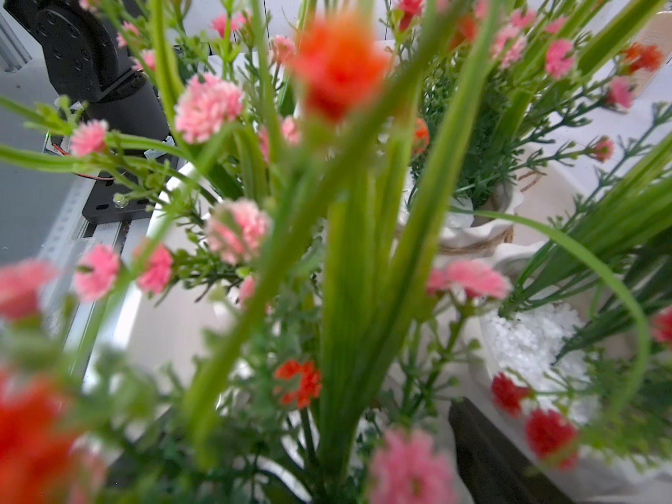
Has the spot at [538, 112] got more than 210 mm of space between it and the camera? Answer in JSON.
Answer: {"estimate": false}
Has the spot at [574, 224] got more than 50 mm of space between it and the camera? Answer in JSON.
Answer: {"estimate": true}
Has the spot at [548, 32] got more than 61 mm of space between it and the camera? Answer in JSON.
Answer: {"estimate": true}
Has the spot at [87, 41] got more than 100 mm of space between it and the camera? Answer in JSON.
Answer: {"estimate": true}
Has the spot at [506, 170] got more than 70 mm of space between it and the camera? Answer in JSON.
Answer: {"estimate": true}
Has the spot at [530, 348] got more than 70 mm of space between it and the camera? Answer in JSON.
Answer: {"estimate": true}
